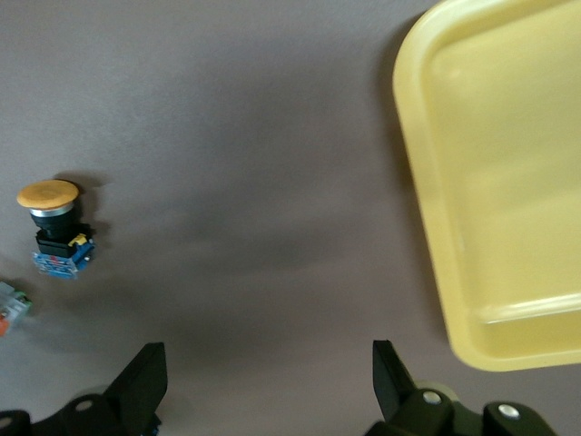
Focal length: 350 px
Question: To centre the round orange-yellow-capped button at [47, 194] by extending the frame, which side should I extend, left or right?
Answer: left

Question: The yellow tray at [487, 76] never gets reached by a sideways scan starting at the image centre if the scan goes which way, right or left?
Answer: left

